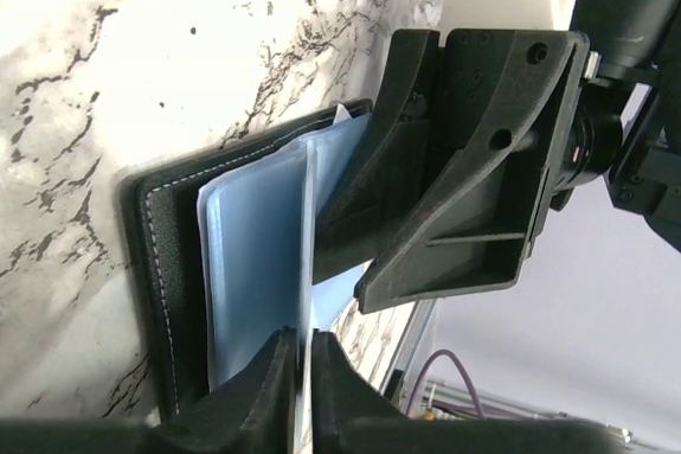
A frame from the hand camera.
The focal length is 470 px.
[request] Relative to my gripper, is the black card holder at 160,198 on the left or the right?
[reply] left
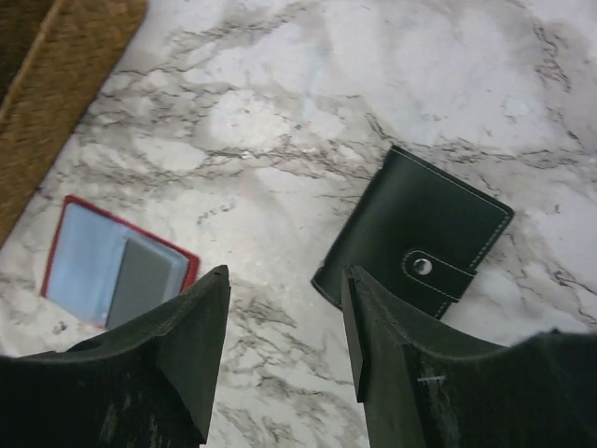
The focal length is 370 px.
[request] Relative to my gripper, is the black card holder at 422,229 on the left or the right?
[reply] right
